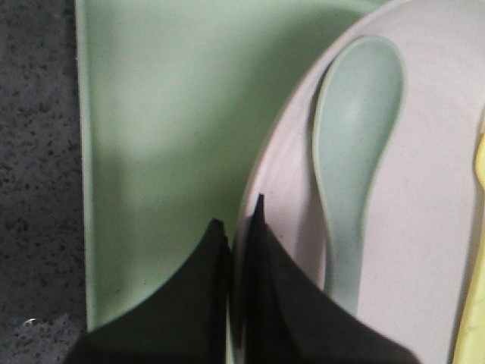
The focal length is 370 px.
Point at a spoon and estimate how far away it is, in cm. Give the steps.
Position in the image: (361, 98)
Endpoints: (326, 253), (374, 37)
Apparent size = sqrt((374 - 326)^2 + (253 - 37)^2) = 221 px
Physical size ≈ 9.4 cm
Depth = focal length * physical size / apparent size = 370 * 9.4 / 221 = 15.7 cm
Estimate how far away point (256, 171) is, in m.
0.127
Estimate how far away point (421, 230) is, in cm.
19.1
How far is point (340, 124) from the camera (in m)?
0.161
